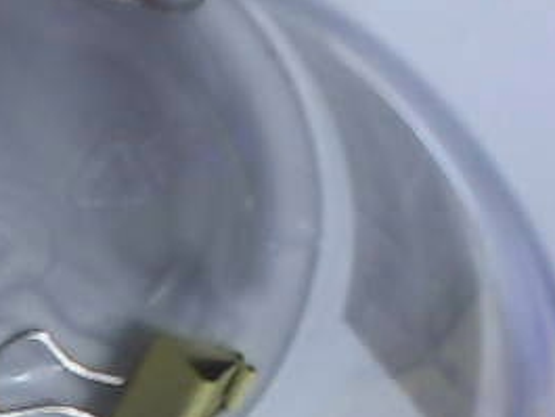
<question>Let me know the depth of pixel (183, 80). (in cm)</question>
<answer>In camera coordinates, pixel (183, 80) has a depth of 13.0 cm.</answer>
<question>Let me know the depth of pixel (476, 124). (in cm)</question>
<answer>In camera coordinates, pixel (476, 124) has a depth of 14.7 cm.</answer>
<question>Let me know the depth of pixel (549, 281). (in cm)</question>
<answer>In camera coordinates, pixel (549, 281) has a depth of 16.1 cm.</answer>
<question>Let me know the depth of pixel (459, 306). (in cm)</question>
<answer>In camera coordinates, pixel (459, 306) has a depth of 15.7 cm.</answer>
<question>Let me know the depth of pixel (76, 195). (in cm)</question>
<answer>In camera coordinates, pixel (76, 195) has a depth of 13.1 cm.</answer>
